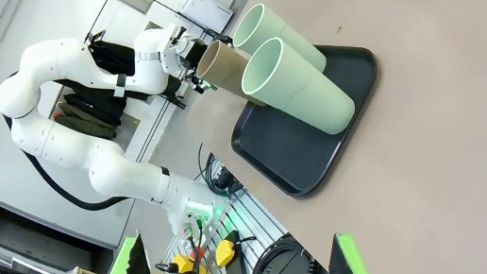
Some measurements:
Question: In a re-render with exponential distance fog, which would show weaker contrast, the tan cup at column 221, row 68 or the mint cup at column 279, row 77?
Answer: the tan cup

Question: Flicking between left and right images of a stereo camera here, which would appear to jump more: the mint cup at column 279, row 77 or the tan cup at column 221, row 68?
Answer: the mint cup

